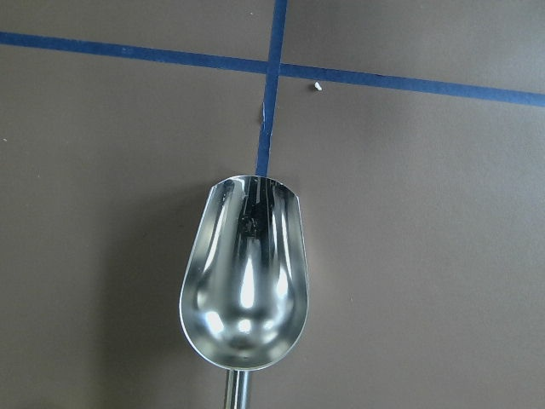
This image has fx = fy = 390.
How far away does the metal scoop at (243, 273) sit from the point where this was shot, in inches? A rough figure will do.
~12 in
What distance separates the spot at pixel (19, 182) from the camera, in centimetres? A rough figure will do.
~33 cm
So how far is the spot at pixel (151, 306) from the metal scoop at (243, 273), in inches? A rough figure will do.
~4 in
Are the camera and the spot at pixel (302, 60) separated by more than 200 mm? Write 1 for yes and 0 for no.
1
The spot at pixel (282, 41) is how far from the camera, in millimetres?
~325 mm
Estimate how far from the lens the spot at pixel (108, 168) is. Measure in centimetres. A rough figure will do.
~33 cm
